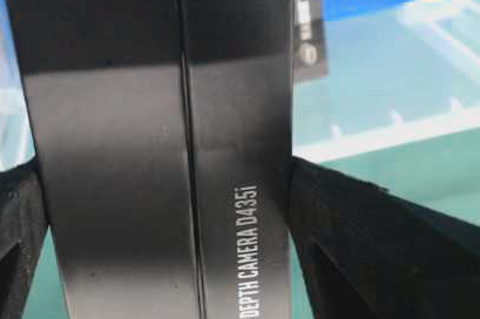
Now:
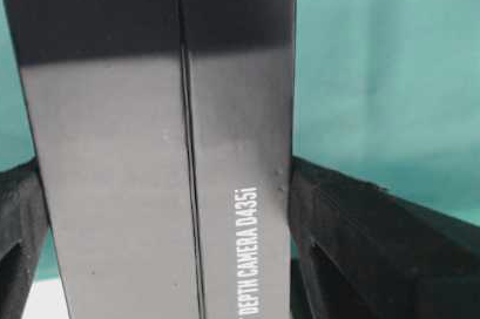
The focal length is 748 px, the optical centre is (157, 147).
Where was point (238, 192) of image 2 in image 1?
moved
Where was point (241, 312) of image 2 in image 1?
moved
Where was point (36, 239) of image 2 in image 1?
on the gripper
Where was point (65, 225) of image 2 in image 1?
moved
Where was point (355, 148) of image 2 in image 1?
out of view
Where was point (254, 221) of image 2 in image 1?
moved
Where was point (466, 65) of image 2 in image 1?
hidden
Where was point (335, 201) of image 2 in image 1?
on the gripper
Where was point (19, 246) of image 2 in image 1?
on the gripper
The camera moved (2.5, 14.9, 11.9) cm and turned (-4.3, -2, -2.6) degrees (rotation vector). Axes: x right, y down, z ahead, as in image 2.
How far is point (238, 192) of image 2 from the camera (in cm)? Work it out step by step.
Same point in image 1: it moved, so can't triangulate
Depth by eye ≈ 15.6 cm
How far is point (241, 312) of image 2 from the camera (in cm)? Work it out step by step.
Same point in image 1: it moved, so can't triangulate
Depth by eye ≈ 17.4 cm
